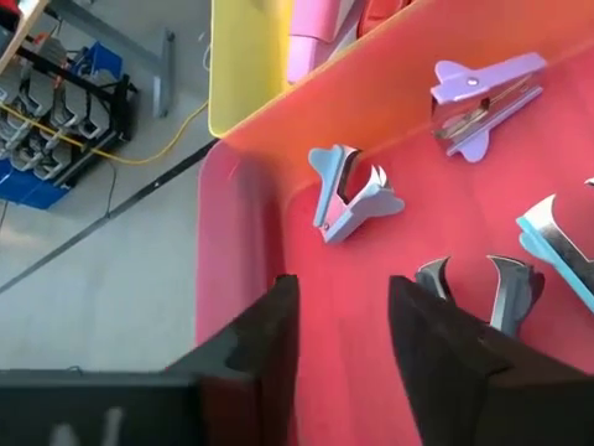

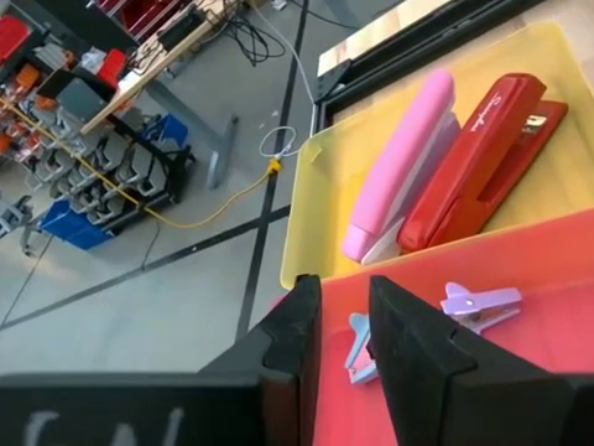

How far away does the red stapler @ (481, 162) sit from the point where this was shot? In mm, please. 296 mm
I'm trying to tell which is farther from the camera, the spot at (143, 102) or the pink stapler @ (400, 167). the spot at (143, 102)
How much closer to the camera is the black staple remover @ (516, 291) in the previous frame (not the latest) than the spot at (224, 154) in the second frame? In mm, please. 2665 mm
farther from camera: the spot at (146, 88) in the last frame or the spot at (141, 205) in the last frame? the spot at (141, 205) in the last frame
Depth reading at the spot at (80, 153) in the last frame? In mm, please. 2517 mm
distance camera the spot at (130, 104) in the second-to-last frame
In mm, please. 2859 mm
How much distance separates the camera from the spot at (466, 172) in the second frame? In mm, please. 296 mm
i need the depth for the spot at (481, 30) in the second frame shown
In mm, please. 446 mm
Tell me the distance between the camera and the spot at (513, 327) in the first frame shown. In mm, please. 161 mm
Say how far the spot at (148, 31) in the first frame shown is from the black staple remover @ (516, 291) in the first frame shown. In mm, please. 3464 mm
